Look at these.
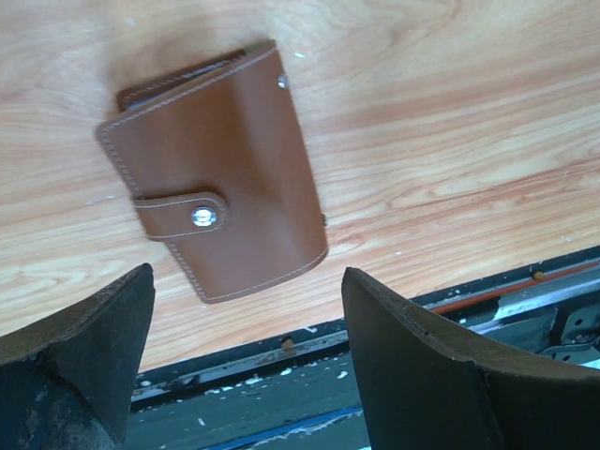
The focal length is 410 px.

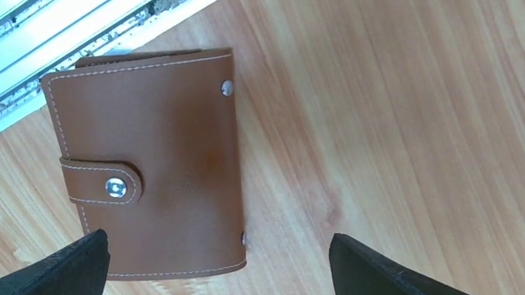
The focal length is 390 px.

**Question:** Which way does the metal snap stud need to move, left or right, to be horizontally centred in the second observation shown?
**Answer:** right

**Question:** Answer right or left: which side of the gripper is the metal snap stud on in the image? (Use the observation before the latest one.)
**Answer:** left

